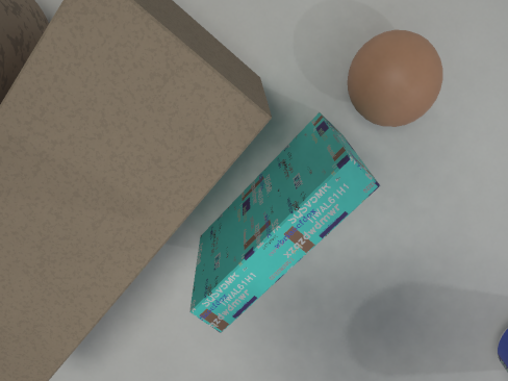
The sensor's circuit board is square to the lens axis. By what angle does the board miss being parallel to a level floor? 22 deg
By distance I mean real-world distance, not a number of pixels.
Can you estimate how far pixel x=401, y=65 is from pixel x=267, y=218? 8.0 cm
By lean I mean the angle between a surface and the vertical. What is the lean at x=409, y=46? 40 deg
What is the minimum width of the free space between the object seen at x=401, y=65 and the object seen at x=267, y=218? 1.3 cm
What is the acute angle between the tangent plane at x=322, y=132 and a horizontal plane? 90 deg
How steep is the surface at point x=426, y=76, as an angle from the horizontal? 25 deg
